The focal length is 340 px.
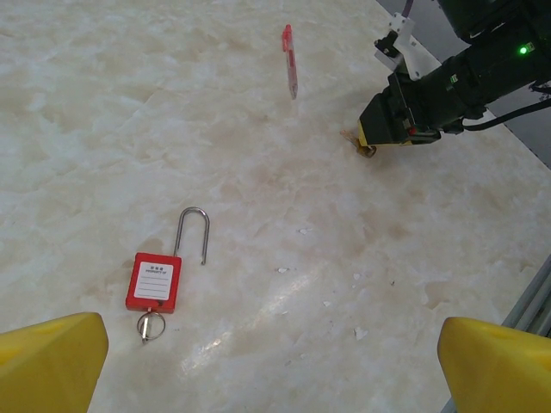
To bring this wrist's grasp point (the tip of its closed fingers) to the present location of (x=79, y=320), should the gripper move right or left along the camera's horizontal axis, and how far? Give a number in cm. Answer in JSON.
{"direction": "left", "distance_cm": 4.9}

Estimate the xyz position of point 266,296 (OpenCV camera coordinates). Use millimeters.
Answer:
(-3, 83, 322)

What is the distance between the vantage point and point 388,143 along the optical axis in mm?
380

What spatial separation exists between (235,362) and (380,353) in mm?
143

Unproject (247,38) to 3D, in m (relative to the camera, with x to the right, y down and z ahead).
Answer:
(-0.032, -0.244, 0.481)

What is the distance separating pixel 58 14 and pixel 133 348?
0.401m

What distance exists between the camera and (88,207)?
31.3 centimetres

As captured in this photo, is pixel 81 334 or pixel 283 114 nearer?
pixel 81 334

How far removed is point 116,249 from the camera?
0.994ft

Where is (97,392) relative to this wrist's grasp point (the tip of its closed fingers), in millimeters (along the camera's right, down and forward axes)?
(-131, 104, 159)

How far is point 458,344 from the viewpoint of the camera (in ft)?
0.282

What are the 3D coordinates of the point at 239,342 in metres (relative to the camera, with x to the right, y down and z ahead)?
(-0.026, 0.117, 0.296)

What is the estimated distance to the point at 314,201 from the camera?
38.6 cm

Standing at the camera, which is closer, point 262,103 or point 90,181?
point 90,181

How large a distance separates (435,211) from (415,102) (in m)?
0.152

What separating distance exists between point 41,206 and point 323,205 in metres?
0.280

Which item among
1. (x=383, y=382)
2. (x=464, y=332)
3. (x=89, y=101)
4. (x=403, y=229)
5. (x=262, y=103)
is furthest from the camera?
(x=262, y=103)

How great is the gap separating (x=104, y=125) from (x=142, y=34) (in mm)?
153

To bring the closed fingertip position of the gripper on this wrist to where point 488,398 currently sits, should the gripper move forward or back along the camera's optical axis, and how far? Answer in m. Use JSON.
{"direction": "back", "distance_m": 0.019}

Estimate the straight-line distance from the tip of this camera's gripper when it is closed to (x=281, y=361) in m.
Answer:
0.229

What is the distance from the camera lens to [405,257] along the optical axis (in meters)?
0.386

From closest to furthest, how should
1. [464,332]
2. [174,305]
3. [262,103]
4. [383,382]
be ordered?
[464,332]
[174,305]
[383,382]
[262,103]

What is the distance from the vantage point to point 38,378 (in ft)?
0.228

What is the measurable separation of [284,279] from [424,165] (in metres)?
0.268

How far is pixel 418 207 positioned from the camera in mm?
425

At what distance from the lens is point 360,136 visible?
0.418m
